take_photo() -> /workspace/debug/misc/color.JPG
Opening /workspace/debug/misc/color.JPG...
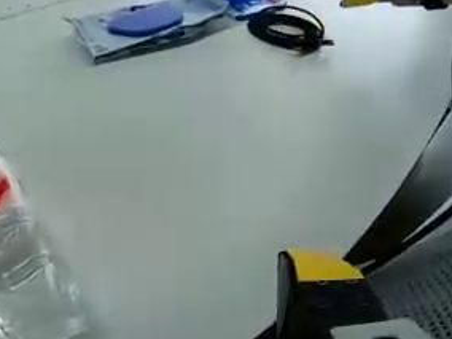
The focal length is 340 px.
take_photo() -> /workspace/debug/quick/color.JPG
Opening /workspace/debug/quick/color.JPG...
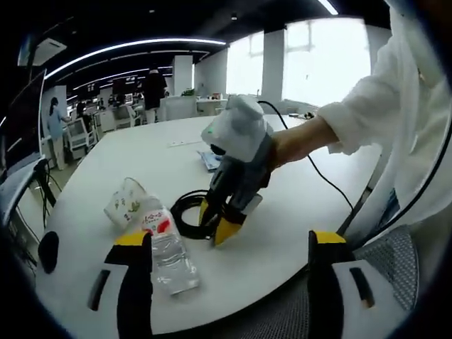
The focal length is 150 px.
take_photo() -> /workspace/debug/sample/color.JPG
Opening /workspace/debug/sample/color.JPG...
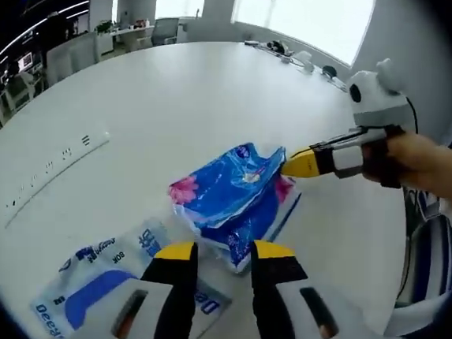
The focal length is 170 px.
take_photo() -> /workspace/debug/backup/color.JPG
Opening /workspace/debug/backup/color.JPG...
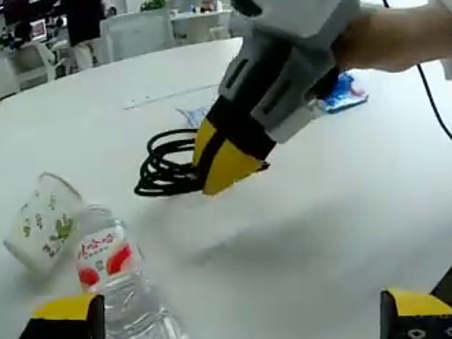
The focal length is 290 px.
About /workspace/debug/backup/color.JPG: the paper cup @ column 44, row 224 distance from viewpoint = 21.7 centimeters.
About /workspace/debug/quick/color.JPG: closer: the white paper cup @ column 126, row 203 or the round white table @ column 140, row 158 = The white paper cup.
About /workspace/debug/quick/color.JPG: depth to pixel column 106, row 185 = 32.6 centimeters.
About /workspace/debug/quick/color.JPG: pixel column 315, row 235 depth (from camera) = 8.8 centimeters.
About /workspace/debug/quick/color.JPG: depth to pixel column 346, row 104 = 16.6 centimeters.
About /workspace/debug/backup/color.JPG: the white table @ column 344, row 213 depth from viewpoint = 27.1 centimeters.
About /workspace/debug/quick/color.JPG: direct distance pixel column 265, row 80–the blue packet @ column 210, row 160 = 319.2 centimeters.
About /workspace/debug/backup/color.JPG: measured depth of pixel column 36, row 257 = 20.5 centimeters.
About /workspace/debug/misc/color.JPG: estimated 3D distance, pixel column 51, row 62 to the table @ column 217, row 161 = 24.0 centimeters.
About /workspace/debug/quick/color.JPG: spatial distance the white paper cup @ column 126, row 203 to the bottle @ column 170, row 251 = 12.8 centimeters.
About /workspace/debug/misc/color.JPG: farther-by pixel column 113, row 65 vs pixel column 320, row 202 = 9.7 centimeters.
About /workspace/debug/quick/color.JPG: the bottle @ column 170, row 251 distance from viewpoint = 15.0 centimeters.
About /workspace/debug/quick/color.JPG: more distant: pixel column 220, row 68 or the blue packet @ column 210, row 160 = Pixel column 220, row 68.
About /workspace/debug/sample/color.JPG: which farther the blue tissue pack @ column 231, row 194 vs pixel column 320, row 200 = Pixel column 320, row 200.
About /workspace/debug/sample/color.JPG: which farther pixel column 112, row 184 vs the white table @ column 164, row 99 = The white table @ column 164, row 99.
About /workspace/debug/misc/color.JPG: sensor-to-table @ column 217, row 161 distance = 26.7 centimeters.
